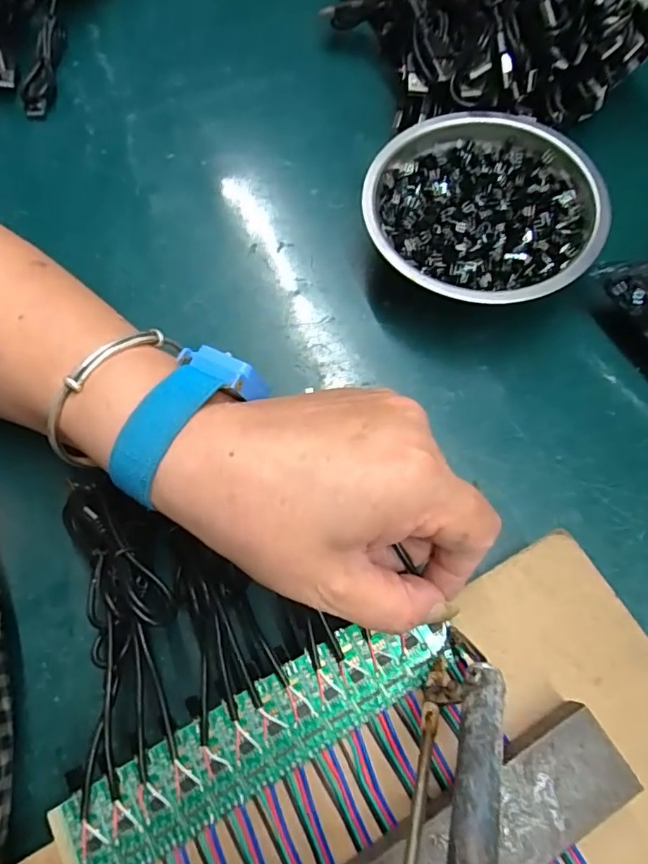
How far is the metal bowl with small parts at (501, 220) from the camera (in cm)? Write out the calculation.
Endpoints: (361, 210), (612, 210)
Actual span: about 14.6 cm
Span in pixels = 612 - 361 = 251 px
Focal length: about 530 px
Depth = focal length * actual span / span in pixels = 530 * 14.6 / 251 = 30.8 cm
